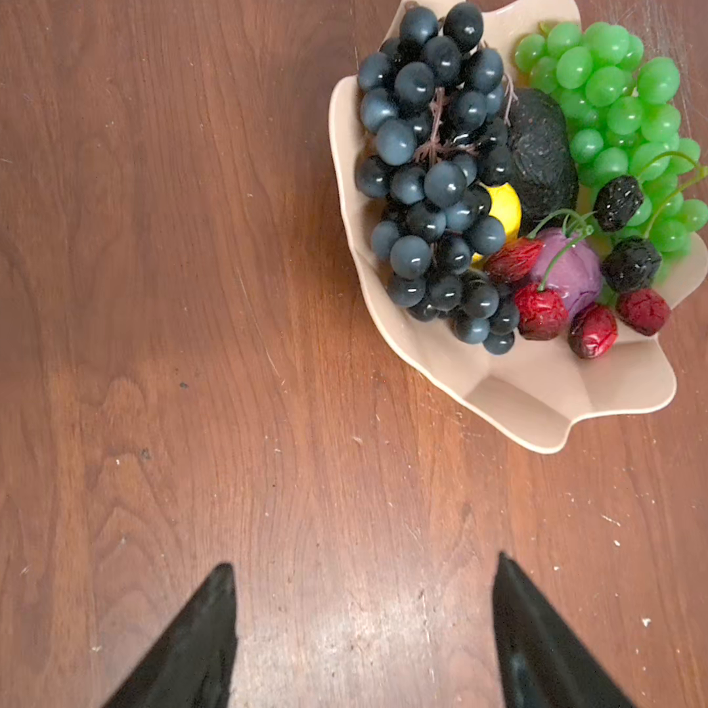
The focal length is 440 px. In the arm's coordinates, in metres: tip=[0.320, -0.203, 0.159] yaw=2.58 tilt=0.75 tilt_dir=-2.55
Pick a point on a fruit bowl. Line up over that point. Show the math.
Fruit bowl: at (533, 389)
Going straight down, the gripper lands at: (262, 492)
Offset right in the image: about 0.140 m
Offset up in the image: about 0.049 m
Image right, in the arm's axes = (cos(yaw), sin(yaw)) = (cos(2.58), sin(2.58)) = (-0.846, 0.533)
Image up, in the arm's axes = (-sin(yaw), cos(yaw)) = (-0.533, -0.846)
Move = offset right * image right + offset up * image up = 0.140 * (-0.846, 0.533) + 0.049 * (-0.533, -0.846) = (-0.145, 0.033) m
New position = tip + move = (0.320, -0.203) + (-0.145, 0.033) = (0.175, -0.170) m
Distance to move = sqrt((-0.145)^2 + 0.033^2) = 0.149 m
Lined up to begin with (within 0.02 m)? 0.149 >= 0.02, so no
